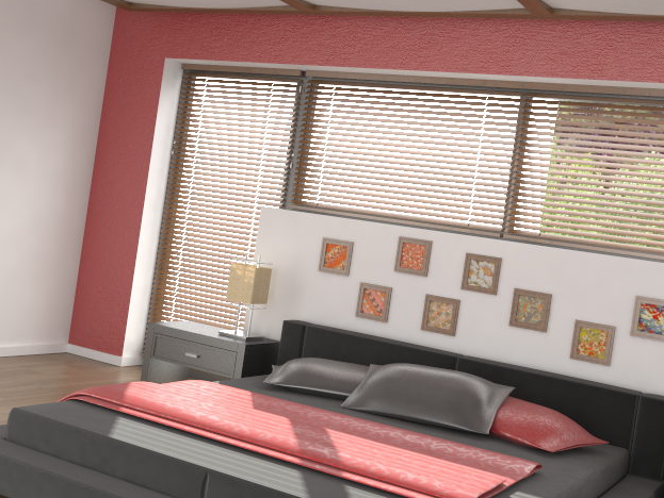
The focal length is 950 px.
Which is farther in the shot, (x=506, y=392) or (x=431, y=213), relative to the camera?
(x=431, y=213)

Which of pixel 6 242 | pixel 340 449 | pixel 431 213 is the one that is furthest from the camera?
pixel 6 242

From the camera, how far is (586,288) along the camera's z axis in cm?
481

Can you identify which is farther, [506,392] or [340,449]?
[506,392]

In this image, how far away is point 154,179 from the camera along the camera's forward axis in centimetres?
640

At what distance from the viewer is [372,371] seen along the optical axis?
184 inches

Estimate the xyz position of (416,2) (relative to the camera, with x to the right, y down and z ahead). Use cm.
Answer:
(43, -126, 480)

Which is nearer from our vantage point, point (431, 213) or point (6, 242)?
point (431, 213)

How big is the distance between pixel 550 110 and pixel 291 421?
8.11ft

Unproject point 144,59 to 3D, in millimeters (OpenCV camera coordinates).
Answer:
(-1280, -1298, 6406)

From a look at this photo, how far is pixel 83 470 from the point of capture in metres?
3.28

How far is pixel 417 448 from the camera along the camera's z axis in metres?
3.71

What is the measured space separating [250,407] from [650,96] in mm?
2691

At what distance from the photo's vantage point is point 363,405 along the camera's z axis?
4411 millimetres

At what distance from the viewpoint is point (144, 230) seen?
21.0 feet

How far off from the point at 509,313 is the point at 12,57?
3.40 metres

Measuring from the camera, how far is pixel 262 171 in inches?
240

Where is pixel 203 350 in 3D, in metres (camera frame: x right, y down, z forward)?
(-0.74, 0.58, 5.40)

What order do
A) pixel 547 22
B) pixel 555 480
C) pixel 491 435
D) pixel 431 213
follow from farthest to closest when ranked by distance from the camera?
1. pixel 431 213
2. pixel 547 22
3. pixel 491 435
4. pixel 555 480

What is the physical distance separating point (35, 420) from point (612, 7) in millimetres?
3152

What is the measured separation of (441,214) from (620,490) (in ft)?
6.39

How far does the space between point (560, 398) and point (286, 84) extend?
269 centimetres

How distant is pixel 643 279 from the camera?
4.68m
